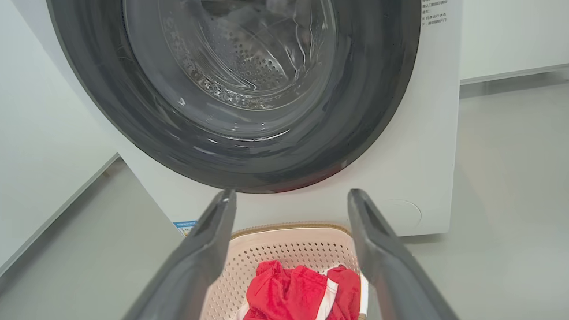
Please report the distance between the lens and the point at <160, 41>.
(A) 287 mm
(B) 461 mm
(B)

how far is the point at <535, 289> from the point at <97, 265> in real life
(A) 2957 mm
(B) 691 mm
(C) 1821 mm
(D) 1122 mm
(D)

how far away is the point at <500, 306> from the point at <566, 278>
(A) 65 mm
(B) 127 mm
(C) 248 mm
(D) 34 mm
(B)

